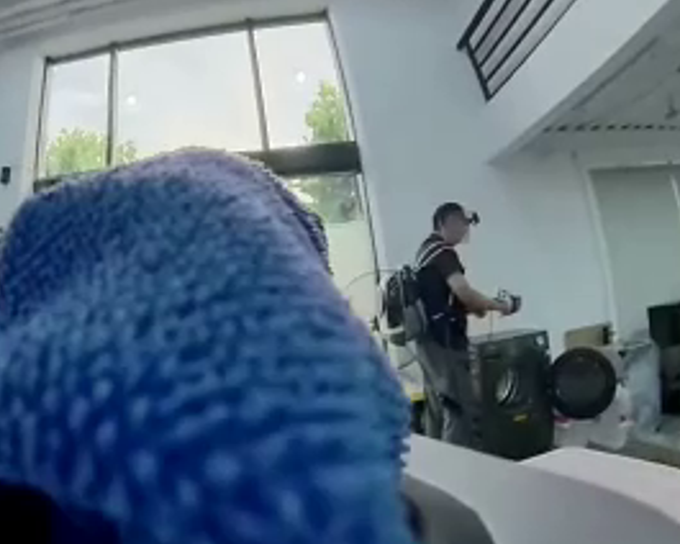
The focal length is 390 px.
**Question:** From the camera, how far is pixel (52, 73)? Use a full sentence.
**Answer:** The distance from the camera to pixel (52, 73) is 3376 millimetres.

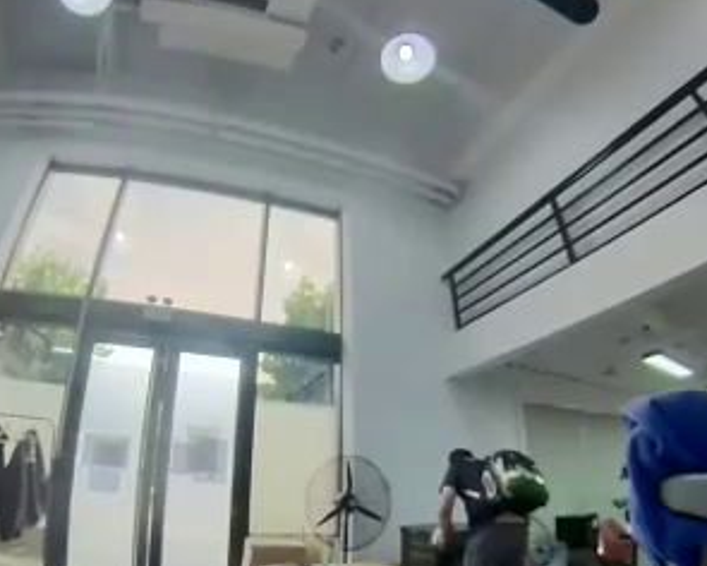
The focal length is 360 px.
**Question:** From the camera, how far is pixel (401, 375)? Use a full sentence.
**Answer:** The distance from the camera to pixel (401, 375) is 3636 millimetres.

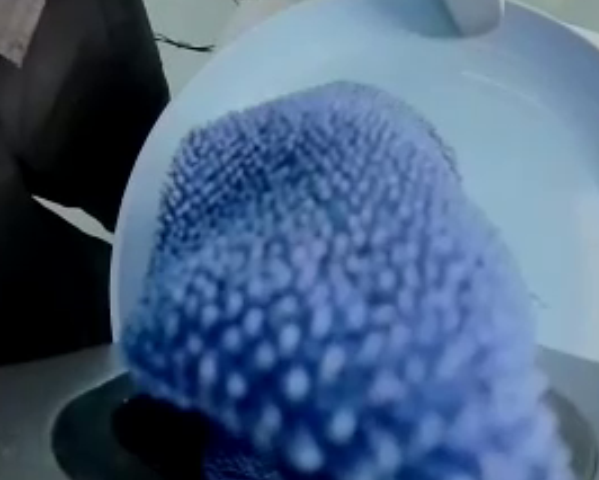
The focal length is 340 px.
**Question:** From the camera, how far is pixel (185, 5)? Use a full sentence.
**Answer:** The distance from the camera to pixel (185, 5) is 1222 millimetres.

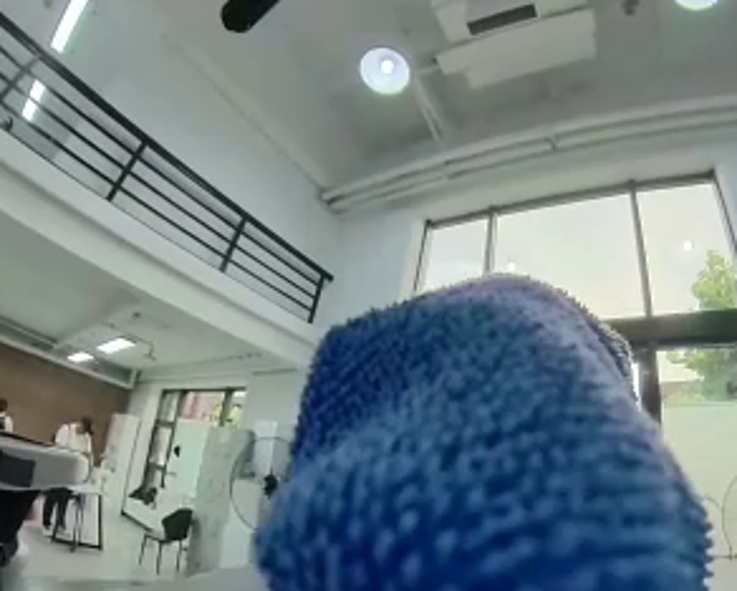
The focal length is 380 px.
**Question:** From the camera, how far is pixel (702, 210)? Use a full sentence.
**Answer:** The distance from the camera to pixel (702, 210) is 2833 millimetres.

